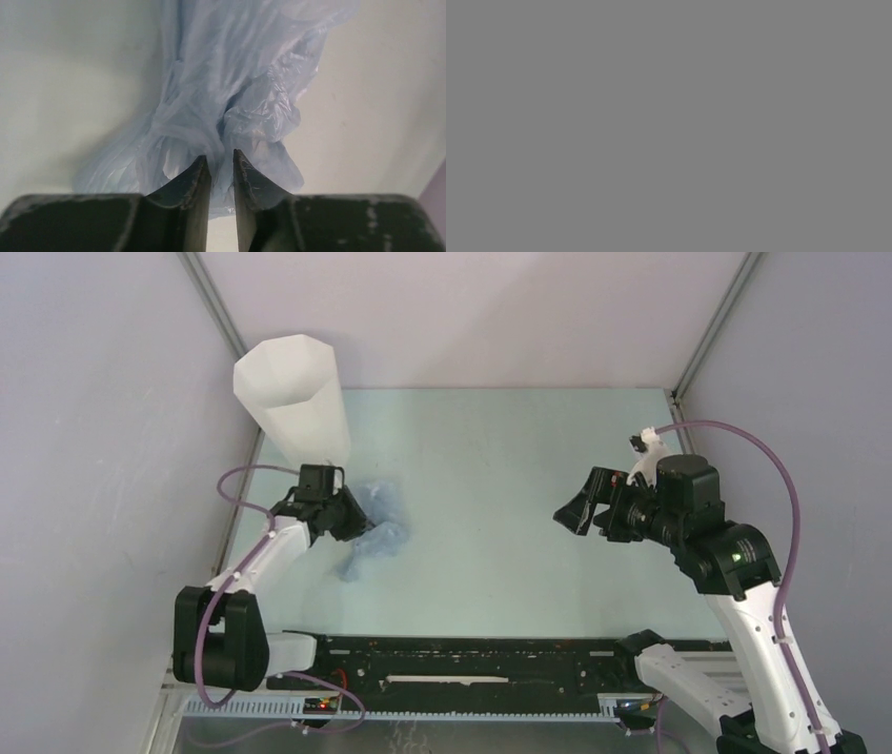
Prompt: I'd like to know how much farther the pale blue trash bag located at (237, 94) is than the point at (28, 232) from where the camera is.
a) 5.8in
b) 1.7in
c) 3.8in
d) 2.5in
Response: a

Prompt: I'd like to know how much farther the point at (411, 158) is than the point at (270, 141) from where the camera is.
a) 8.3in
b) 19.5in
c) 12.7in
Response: c

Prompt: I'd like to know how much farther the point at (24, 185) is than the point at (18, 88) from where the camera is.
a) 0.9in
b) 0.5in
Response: a

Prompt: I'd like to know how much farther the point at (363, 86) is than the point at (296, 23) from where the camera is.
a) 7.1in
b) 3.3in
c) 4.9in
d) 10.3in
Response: c

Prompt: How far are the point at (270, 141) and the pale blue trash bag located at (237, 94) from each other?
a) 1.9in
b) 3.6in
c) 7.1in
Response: a

